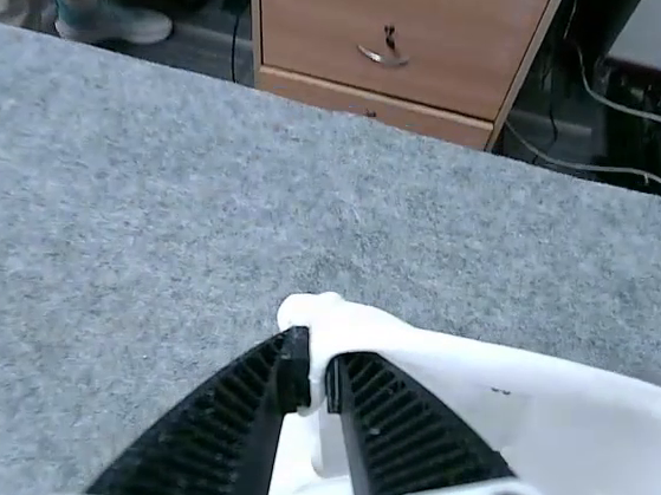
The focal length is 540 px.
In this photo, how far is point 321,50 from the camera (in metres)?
0.77

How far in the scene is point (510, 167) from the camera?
278 millimetres

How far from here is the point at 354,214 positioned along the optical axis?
26.0 cm

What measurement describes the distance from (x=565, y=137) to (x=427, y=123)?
1.386ft

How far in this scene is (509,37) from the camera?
0.68 meters

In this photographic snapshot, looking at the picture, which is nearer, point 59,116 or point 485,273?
point 485,273

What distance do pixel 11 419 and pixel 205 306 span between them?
0.08m

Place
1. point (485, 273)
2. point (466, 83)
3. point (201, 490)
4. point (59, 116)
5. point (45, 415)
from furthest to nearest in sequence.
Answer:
point (466, 83) > point (59, 116) > point (485, 273) > point (45, 415) > point (201, 490)

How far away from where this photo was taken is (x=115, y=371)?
215mm

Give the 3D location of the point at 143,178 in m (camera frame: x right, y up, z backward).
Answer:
(-0.092, 0.034, -0.268)

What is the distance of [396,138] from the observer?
0.941 ft

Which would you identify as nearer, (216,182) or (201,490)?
(201,490)

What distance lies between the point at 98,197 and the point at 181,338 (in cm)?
8.8

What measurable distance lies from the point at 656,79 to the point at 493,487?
1260 mm

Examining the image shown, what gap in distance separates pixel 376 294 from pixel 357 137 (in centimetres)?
9.4

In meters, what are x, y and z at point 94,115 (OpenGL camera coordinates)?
(-0.126, 0.071, -0.291)

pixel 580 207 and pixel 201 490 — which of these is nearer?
pixel 201 490

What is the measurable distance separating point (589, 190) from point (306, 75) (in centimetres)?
61.3

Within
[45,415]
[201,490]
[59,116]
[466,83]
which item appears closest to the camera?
[201,490]

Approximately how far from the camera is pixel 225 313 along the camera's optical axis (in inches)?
9.06

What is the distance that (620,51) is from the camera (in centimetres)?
112.1

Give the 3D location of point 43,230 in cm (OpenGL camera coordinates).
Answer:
(-13.2, 0.8, -25.0)

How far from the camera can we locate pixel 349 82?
0.80m
